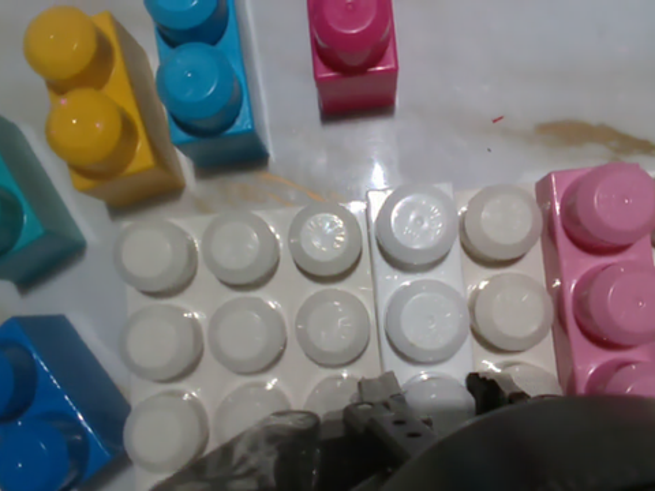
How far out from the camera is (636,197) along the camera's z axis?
201mm

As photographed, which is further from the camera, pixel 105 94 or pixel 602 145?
pixel 602 145

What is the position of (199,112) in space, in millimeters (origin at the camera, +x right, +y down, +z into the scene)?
(-43, -45, 210)

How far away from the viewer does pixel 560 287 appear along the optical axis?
218 mm

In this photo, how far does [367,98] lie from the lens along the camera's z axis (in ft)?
0.824

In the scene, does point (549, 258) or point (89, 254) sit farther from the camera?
point (89, 254)

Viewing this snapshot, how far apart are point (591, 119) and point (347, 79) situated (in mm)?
107

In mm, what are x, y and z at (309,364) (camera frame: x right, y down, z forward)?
(-7, 44, 229)

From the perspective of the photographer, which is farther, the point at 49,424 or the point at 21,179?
the point at 21,179

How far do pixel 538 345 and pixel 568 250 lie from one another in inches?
1.45

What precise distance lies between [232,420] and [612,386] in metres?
0.127

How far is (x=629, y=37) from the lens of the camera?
0.856ft

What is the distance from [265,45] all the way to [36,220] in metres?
0.119

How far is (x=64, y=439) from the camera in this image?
0.209m

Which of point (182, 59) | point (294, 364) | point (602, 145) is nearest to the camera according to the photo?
point (182, 59)

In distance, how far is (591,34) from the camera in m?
0.262

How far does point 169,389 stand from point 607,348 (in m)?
0.156

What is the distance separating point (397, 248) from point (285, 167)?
8.2 cm

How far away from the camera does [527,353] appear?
0.740 ft

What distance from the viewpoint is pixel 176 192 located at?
0.264 metres

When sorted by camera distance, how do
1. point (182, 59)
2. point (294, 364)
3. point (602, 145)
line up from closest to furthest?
point (182, 59)
point (294, 364)
point (602, 145)

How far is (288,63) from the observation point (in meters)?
0.267

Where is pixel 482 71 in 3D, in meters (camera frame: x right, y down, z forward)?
(0.066, -0.074, 0.263)
